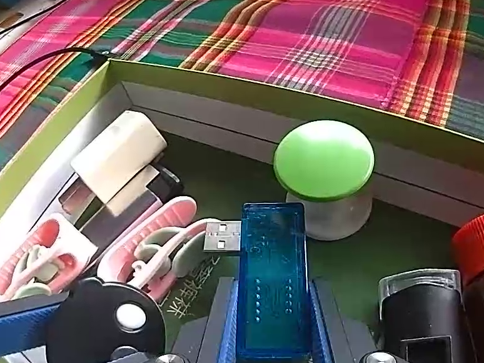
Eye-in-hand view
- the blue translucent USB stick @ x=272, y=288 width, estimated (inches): 1
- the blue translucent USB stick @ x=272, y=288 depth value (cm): 12
